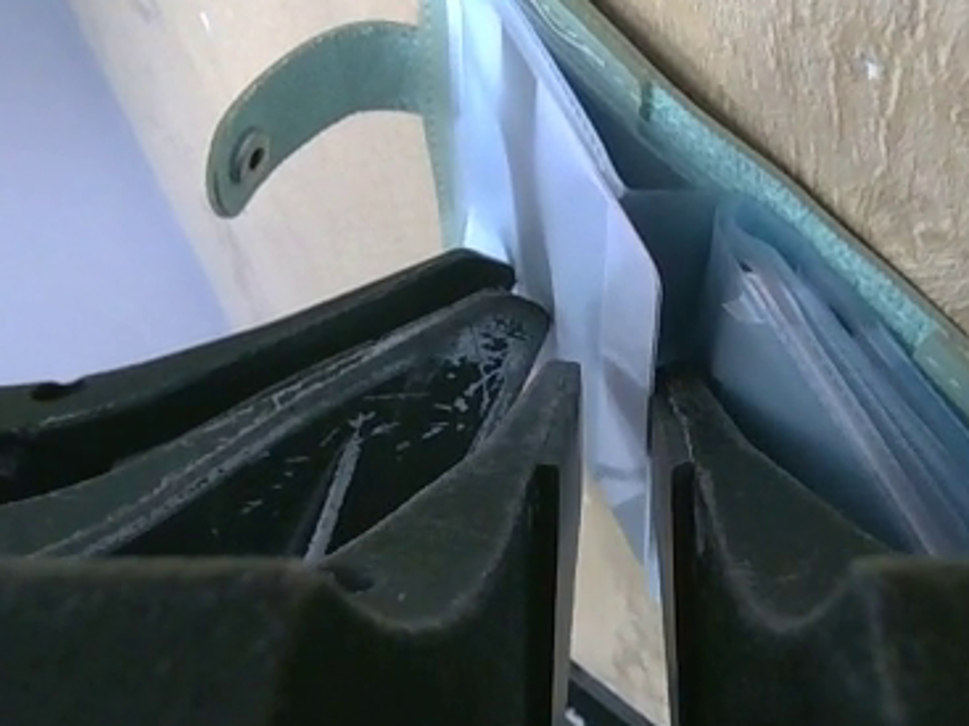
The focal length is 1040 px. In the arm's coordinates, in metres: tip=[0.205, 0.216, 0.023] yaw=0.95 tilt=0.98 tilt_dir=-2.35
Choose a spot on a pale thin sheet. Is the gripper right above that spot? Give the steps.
Pale thin sheet: at (587, 246)
Where the gripper would land: (628, 376)
Offset right in the image ≈ -0.012 m
Offset up in the image ≈ 0.016 m
Image right, in the arm's axes = (cos(yaw), sin(yaw)) = (cos(0.95), sin(0.95)) = (0.582, 0.813)
Image up, in the arm's axes = (-sin(yaw), cos(yaw)) = (-0.813, 0.582)
Move = offset right * image right + offset up * image up = -0.012 * (0.582, 0.813) + 0.016 * (-0.813, 0.582) = (-0.020, 0.000) m
Target = tip + move = (0.205, 0.216) + (-0.020, 0.000) = (0.185, 0.216) m
Length of the move = sqrt((-0.020)^2 + 0.000^2) = 0.02000 m
Lined up (within 0.02 m)? 0.02000 >= 0.02, so no
